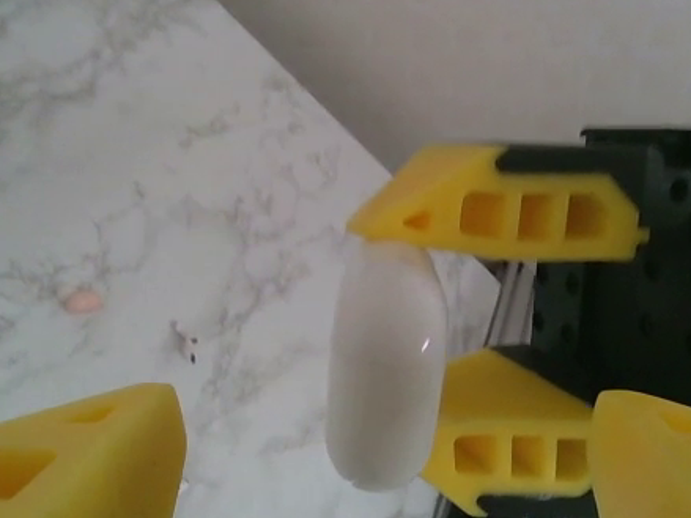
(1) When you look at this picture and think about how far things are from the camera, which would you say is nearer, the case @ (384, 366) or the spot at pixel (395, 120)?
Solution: the case @ (384, 366)
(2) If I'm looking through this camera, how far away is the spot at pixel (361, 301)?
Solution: 11.8 centimetres
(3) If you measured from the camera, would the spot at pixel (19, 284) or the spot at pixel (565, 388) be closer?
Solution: the spot at pixel (565, 388)
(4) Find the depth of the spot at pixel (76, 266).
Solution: 43.3 centimetres
